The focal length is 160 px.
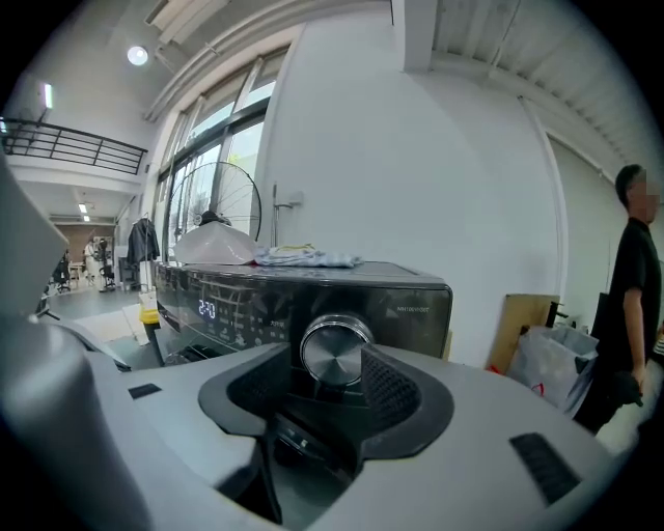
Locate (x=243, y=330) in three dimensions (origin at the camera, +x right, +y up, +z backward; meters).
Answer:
(-0.101, -0.075, -0.160)

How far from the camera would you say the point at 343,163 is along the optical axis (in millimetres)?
843

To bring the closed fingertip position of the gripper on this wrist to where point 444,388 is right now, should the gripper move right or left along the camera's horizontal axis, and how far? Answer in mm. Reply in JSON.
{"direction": "right", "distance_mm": 53}

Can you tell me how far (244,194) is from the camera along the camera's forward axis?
4.381 feet

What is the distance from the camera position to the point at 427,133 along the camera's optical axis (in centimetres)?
70.2

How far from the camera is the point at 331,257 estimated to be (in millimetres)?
293

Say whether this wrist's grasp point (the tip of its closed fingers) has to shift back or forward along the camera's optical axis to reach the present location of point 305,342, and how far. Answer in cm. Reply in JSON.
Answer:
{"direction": "forward", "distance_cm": 2.2}

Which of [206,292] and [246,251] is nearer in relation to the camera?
[206,292]

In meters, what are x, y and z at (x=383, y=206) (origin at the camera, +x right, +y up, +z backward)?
(0.288, 0.322, -0.812)

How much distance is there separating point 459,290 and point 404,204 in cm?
57.7

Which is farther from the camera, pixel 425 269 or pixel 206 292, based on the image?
pixel 425 269

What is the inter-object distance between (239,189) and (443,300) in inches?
70.26

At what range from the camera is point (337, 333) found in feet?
0.404

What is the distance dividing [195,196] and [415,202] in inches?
95.62

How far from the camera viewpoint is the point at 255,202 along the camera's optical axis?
980mm

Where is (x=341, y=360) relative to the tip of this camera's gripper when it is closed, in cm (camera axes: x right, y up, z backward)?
(1.6, -2.8, -1.5)

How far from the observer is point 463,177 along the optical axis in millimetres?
682

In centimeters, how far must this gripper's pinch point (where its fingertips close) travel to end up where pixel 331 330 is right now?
1.9

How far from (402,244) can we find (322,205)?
1.655 ft

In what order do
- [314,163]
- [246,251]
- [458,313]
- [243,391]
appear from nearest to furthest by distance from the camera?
1. [243,391]
2. [246,251]
3. [458,313]
4. [314,163]

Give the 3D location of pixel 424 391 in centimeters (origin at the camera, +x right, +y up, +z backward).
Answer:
(3.9, -5.2, -4.9)

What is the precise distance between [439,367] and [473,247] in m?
0.995

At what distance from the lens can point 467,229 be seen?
0.705 m

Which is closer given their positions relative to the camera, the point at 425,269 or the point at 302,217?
the point at 425,269

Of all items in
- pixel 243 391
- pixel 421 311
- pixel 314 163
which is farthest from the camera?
pixel 314 163

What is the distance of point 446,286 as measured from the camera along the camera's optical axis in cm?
12.5

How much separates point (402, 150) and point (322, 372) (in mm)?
1078
